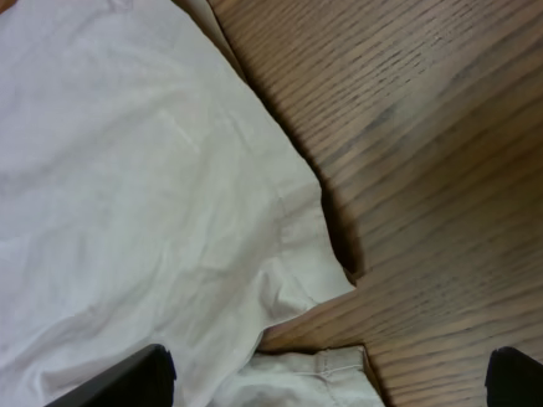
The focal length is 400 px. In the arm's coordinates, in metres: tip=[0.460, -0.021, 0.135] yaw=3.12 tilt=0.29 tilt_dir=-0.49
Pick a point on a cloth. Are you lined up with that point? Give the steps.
Cloth: pixel (132, 232)
Spot straight below the gripper: (395, 211)
Gap right in the picture ≈ -0.182 m
Gap up in the picture ≈ -0.031 m
Picture right, in the arm's axes = (cos(yaw), sin(yaw)) = (cos(3.12), sin(3.12)) = (-1.000, 0.022)
Picture up, in the arm's axes = (-sin(yaw), cos(yaw)) = (-0.022, -1.000)
Move = gap right × picture right + gap up × picture up = -0.182 × (-1.000, 0.022) + (-0.031) × (-0.022, -1.000) = (0.183, 0.027) m
Target = tip + move = (0.460, -0.021) + (0.183, 0.027) = (0.643, 0.006) m
Length of the move = √(0.183² + 0.027²) = 0.185 m
Lined up (within 0.02 m)? 0.185 ≥ 0.02, so no
